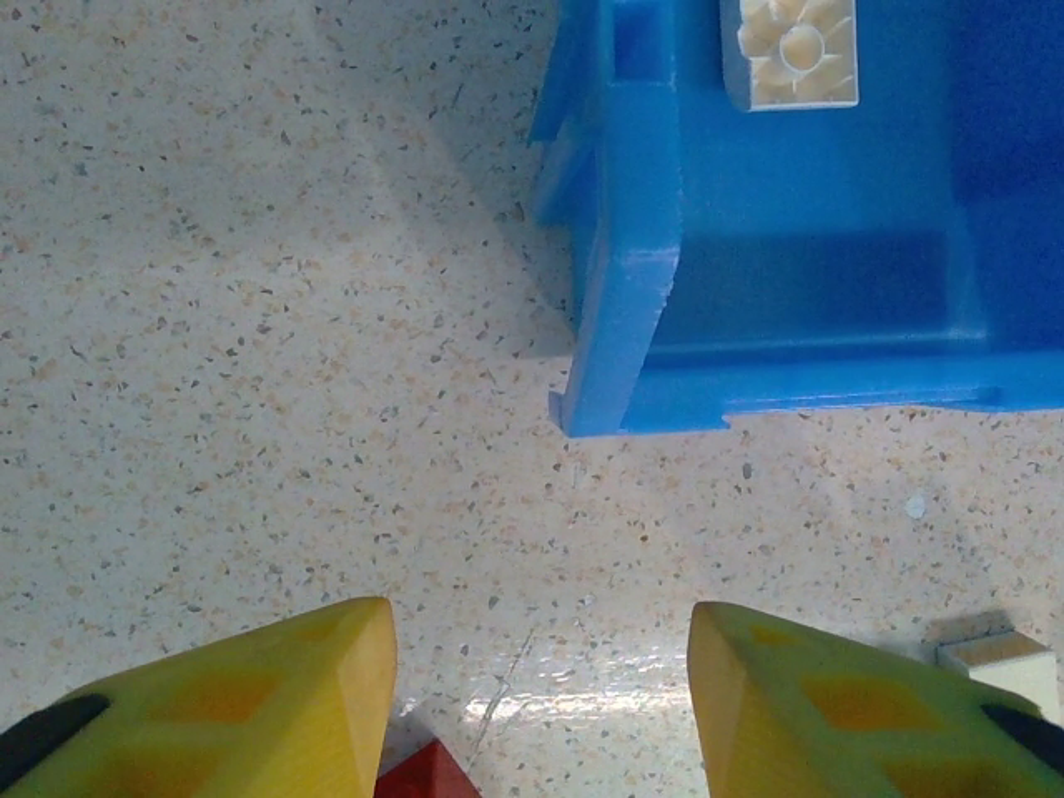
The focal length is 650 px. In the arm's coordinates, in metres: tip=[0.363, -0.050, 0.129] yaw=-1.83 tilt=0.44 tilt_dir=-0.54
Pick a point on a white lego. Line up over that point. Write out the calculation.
White lego: at (788, 49)
Where the gripper would land: (496, 484)
Offset right in the picture ~ 0.082 m
Offset up in the picture ~ 0.129 m
Picture right, in the arm's axes = (cos(yaw), sin(yaw)) = (cos(-1.83), sin(-1.83)) = (-0.256, -0.967)
Picture up, in the arm's axes = (-sin(yaw), cos(yaw)) = (0.967, -0.256)
Move = offset right * picture right + offset up * picture up = 0.082 * (-0.256, -0.967) + 0.129 * (0.967, -0.256) = (0.104, -0.112) m
Target = tip + move = (0.363, -0.050) + (0.104, -0.112) = (0.467, -0.162) m
Length of the move = sqrt(0.104**2 + (-0.112)**2) = 0.153 m
Already lined up (within 0.02 m)? 0.153 >= 0.02, so no
